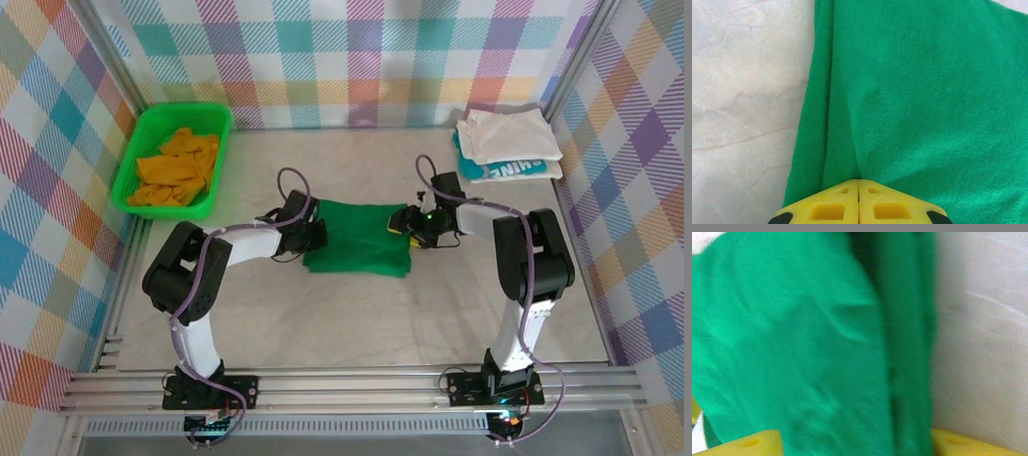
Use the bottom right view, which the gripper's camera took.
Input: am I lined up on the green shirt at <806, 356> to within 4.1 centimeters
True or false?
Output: true
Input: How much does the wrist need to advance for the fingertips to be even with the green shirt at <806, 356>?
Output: I'd say 3 centimeters.
